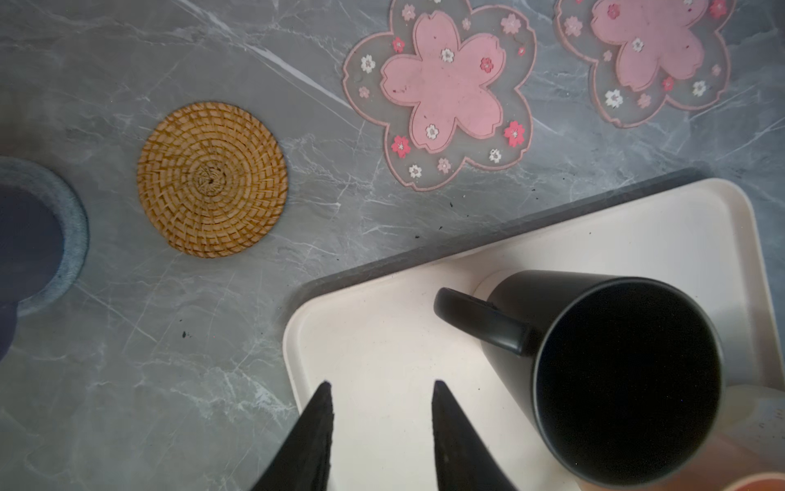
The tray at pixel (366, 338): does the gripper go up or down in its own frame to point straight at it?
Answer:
down
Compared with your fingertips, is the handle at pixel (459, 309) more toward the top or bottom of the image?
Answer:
Top
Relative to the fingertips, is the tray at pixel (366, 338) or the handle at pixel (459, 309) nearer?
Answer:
handle
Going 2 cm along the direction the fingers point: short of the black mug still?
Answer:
Yes
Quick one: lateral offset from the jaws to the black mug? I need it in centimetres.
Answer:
right: 13.8
